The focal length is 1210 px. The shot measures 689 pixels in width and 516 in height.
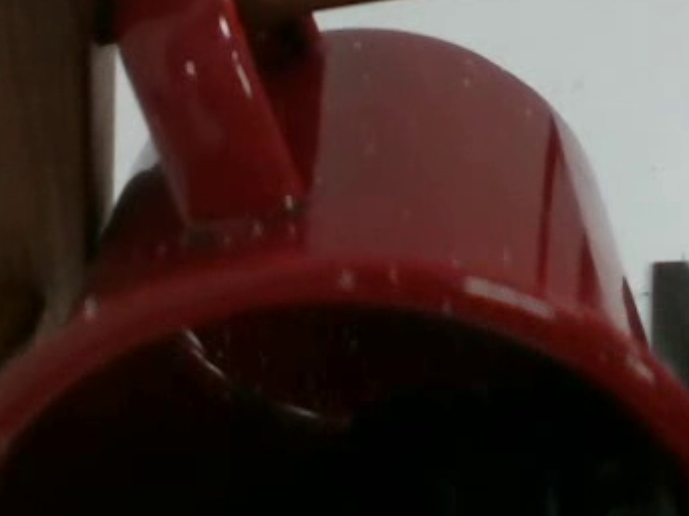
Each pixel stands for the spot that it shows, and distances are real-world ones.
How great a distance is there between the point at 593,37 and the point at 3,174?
378mm

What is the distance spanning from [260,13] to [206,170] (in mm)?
19

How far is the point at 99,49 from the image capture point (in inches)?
5.89

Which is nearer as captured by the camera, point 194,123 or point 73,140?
point 194,123

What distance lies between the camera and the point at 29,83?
0.15 metres

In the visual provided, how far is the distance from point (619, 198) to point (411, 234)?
1.160 feet

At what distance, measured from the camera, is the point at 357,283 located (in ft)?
0.43

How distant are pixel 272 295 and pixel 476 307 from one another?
22mm

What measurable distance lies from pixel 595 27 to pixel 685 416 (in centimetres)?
39.4

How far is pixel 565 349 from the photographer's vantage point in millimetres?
132

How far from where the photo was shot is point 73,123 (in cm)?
15.5

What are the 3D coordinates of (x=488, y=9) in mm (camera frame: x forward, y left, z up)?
(500, -60, 104)

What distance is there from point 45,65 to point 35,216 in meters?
0.04

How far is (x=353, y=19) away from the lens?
1.587ft

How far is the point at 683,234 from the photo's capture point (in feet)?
1.55

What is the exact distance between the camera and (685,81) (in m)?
0.50

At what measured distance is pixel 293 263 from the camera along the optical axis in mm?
133

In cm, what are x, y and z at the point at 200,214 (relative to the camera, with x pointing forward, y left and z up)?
(14.2, 1.7, 0.5)

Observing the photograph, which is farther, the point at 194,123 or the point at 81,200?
the point at 81,200

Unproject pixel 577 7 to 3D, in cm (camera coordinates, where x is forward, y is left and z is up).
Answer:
(50.9, -9.9, 10.7)
